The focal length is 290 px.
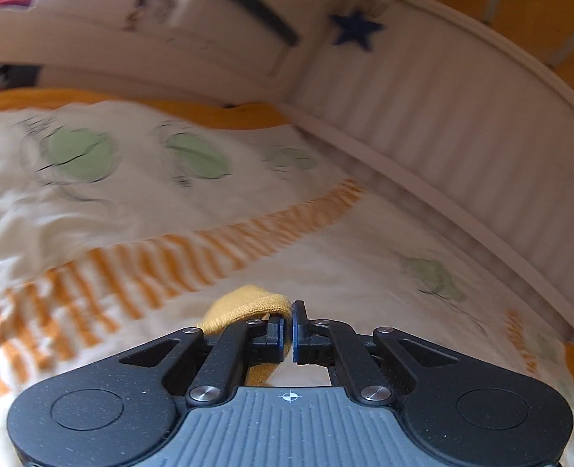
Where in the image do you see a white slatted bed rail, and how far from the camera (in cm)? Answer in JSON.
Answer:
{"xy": [428, 111], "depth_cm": 99.9}

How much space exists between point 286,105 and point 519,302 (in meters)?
1.33

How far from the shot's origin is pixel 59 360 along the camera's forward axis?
6.46 inches

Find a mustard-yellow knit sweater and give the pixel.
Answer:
(243, 308)

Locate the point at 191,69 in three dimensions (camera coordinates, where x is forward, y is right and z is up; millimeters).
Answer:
(718, -280, 483)

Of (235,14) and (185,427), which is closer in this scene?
(185,427)

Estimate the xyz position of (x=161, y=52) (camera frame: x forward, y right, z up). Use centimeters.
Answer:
(59.8, -32.9, 47.8)

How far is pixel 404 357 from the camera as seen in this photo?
0.245 feet

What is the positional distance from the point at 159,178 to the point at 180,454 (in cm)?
46.0

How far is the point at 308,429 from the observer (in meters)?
0.05

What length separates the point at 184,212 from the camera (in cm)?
43.8

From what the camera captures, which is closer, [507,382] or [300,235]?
[507,382]

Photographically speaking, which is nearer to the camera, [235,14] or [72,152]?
[72,152]

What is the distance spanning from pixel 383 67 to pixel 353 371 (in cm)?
127.4

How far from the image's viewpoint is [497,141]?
89.5cm

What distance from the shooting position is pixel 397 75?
101.6cm

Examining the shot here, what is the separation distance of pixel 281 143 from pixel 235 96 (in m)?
0.24

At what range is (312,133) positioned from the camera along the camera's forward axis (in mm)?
1171

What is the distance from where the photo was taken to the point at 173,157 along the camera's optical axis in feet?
1.63
